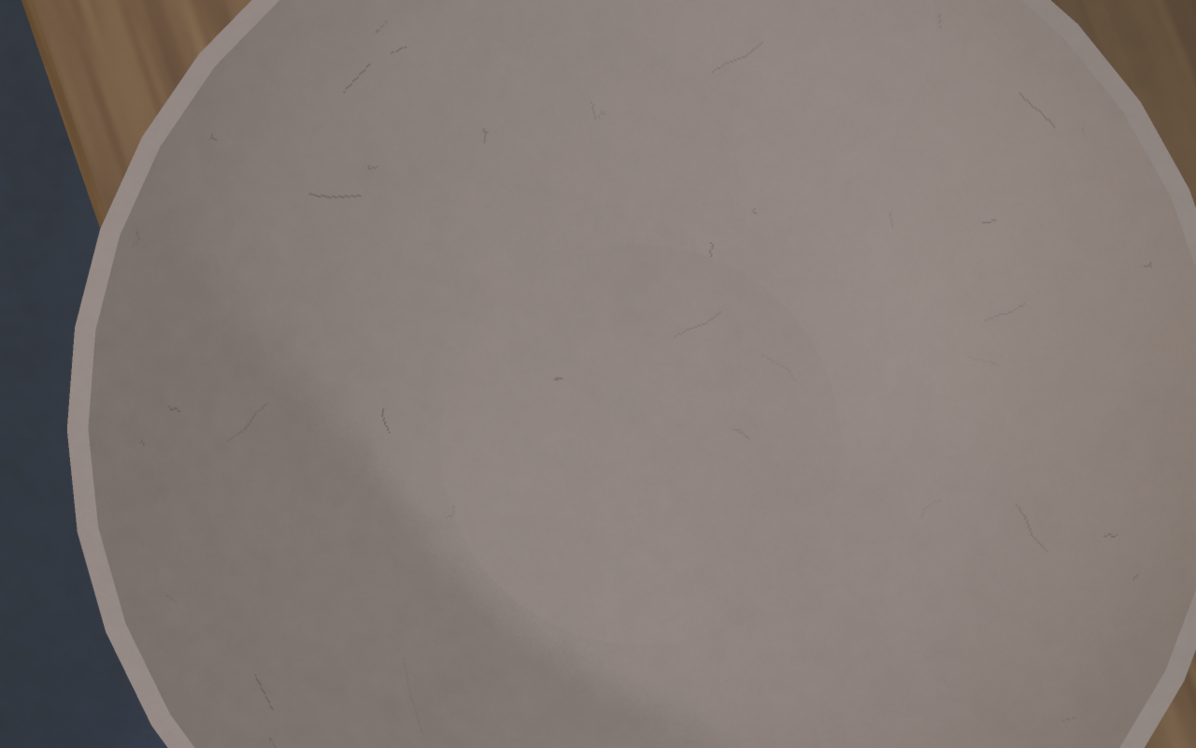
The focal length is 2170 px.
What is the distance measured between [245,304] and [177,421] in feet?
0.077

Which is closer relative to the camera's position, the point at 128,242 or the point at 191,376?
the point at 128,242

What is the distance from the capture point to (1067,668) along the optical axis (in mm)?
333

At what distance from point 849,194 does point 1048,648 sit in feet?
0.271

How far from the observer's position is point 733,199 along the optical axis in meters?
0.371

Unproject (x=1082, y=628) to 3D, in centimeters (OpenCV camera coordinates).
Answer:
(7.5, 3.9, 33.5)

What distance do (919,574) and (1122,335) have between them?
0.174 feet

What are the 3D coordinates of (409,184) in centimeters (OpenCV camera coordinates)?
(-3.1, -3.2, 36.2)

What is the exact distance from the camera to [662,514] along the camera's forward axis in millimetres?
366

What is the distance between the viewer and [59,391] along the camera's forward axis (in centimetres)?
121.4

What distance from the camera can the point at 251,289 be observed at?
13.72 inches

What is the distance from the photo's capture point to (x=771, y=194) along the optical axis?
14.59 inches

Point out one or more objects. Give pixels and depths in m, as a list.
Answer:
- bowl [644,381]: 0.369 m

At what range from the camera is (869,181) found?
36.4 centimetres

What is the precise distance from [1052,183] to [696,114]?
61 mm

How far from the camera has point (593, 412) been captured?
0.368 m

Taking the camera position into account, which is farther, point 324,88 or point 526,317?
point 526,317

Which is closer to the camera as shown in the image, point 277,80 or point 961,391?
point 277,80
